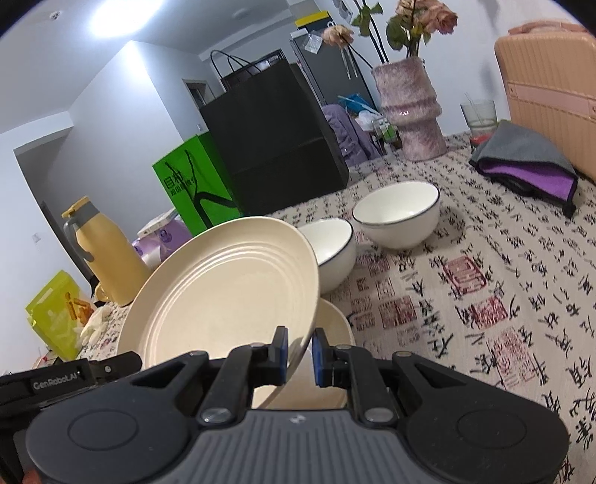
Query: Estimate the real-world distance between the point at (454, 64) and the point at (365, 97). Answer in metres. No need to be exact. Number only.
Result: 2.27
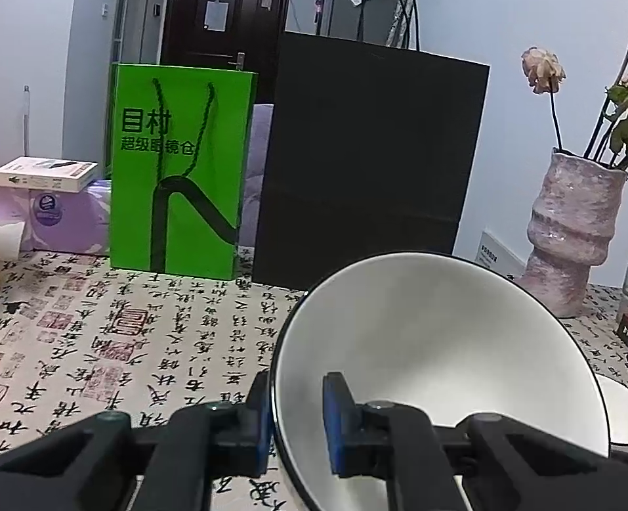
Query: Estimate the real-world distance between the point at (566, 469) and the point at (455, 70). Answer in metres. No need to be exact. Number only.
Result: 0.58
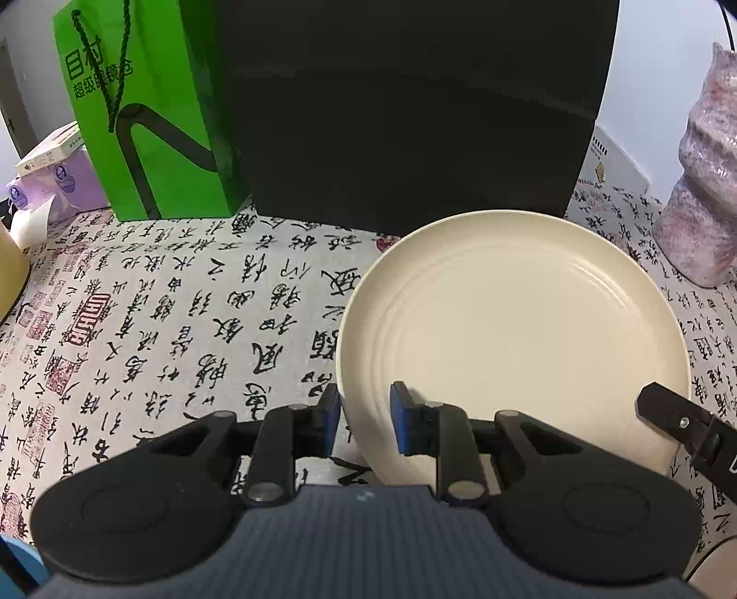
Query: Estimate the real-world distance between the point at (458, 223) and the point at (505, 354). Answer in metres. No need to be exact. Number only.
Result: 0.09
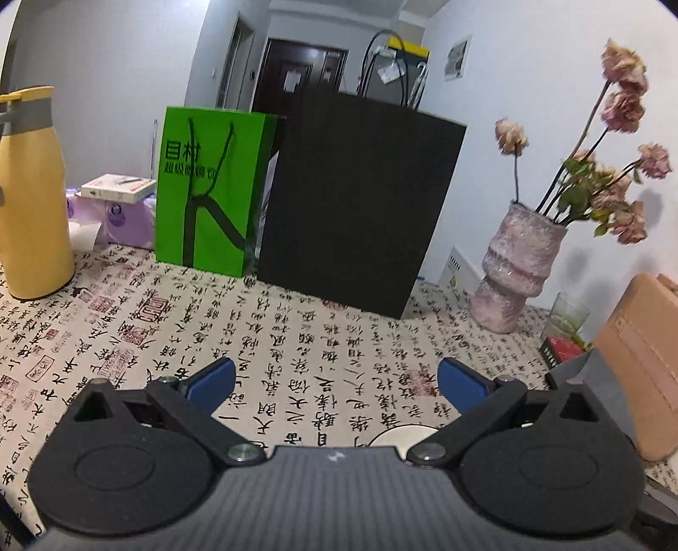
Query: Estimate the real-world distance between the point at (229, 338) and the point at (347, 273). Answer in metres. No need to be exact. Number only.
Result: 0.22
